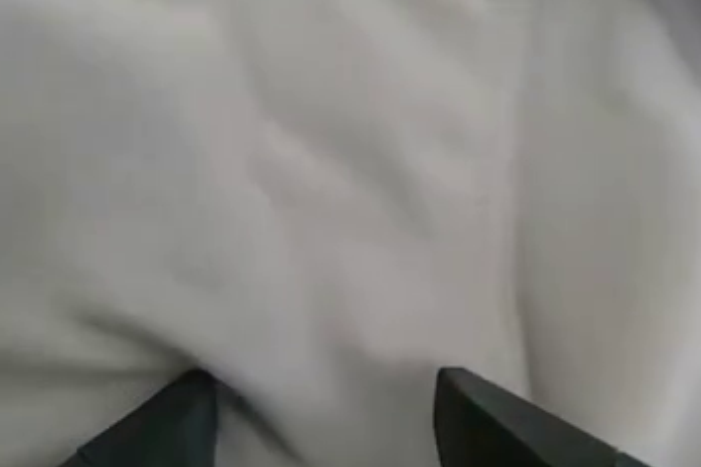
remaining TCP advance to the beige garment near (x=312, y=356)? (in millimetres) Digits only.
7
Estimate how far the cloth near (x=320, y=403) sits to the left or right of the gripper tips. (in millimetres) Digits only. Count right as positive.
-2
Please report the left/right offset of the beige garment near (x=312, y=356) from the gripper. (in millimetres) Digits only. Count right as positive.
-3
What vertical jog, in the gripper frame, puts the fingertips in line with the beige garment near (x=312, y=356)? (in millimetres) Digits only. Use signs: + is up.
+5
